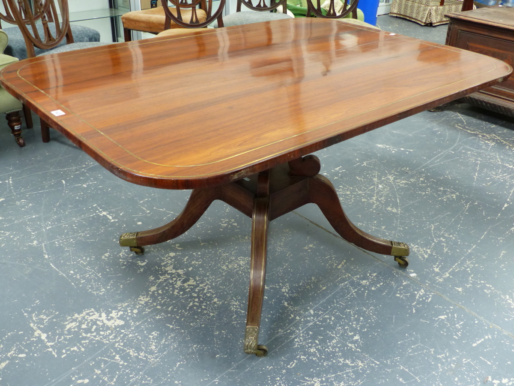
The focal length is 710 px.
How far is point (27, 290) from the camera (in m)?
2.51
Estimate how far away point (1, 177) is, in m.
3.04
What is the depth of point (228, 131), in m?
2.07
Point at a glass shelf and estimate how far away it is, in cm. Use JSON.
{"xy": [95, 14], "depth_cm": 416.1}
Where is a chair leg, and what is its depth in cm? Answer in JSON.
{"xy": [15, 126], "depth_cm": 323.7}
